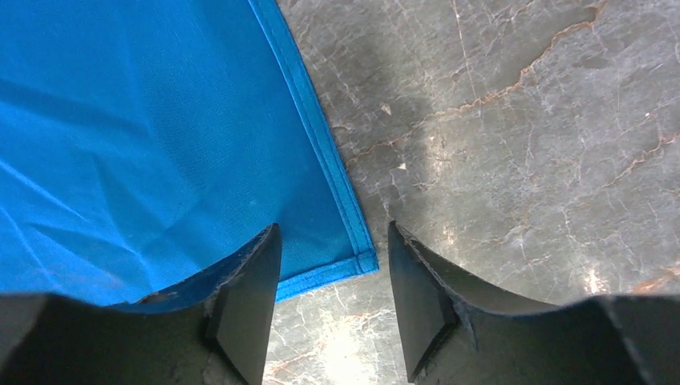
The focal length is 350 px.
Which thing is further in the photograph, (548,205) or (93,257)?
(93,257)

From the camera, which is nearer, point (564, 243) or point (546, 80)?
point (546, 80)

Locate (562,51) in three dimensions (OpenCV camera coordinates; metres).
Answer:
(0.080, -0.051, 0.122)

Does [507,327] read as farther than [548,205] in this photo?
No

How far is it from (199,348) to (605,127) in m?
0.154

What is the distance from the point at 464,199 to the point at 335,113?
0.064m

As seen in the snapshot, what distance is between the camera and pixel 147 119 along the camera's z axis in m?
0.141

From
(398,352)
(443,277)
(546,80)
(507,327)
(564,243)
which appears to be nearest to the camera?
(507,327)

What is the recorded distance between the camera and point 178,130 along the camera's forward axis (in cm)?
14.2

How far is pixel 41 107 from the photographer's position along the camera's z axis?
14.2cm

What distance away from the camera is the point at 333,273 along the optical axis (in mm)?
161

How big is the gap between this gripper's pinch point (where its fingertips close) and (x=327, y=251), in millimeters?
12

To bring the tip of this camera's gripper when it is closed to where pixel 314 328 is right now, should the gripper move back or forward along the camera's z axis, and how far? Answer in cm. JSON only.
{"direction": "forward", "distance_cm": 2.5}

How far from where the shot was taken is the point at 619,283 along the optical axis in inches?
6.05

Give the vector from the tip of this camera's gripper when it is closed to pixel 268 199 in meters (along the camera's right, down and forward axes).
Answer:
(-0.029, -0.014, 0.000)

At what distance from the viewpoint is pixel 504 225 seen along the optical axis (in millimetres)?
148

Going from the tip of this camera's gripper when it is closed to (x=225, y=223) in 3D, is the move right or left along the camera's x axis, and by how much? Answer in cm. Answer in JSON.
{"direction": "left", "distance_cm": 4.9}

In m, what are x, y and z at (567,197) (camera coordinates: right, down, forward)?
(0.094, 0.002, 0.141)

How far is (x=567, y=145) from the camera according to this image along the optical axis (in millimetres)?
134

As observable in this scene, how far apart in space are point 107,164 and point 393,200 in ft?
0.408

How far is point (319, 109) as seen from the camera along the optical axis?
0.443 feet

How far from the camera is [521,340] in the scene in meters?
0.048

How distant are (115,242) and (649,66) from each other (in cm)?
23.1

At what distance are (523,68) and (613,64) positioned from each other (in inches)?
1.23

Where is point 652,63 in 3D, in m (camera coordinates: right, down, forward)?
(0.111, -0.046, 0.122)

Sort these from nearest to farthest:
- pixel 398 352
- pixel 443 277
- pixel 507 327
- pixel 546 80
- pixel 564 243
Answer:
pixel 507 327 → pixel 443 277 → pixel 546 80 → pixel 564 243 → pixel 398 352
